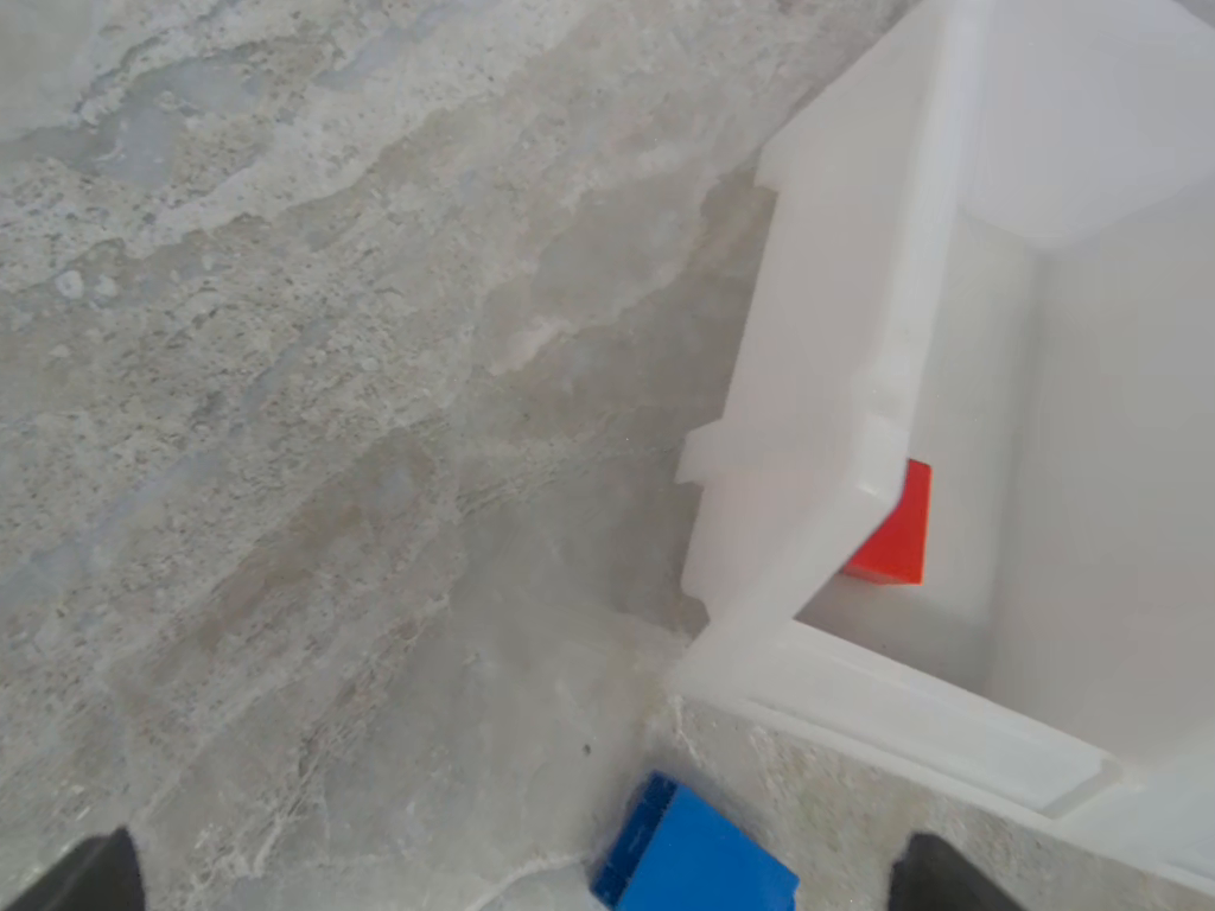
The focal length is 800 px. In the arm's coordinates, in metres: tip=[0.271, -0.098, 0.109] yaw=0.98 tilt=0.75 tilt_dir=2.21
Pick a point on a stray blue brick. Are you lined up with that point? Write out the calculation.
Stray blue brick: pixel (692, 885)
Where the gripper would land, going straight down: (394, 742)
Offset right in the picture ≈ 0.066 m
Offset up in the picture ≈ -0.029 m
Picture right, in the arm's axes = (cos(yaw), sin(yaw)) = (cos(0.98), sin(0.98)) = (0.557, 0.830)
Picture up, in the arm's axes = (-sin(yaw), cos(yaw)) = (-0.830, 0.557)
Move = offset right × picture right + offset up × picture up = 0.066 × (0.557, 0.830) + (-0.029) × (-0.830, 0.557) = (0.061, 0.039) m
Goal = tip + move = (0.271, -0.098) + (0.061, 0.039) = (0.332, -0.059) m
Length of the move = √(0.061² + 0.039²) = 0.072 m
Lined up (within 0.02 m)? 0.072 ≥ 0.02, so no
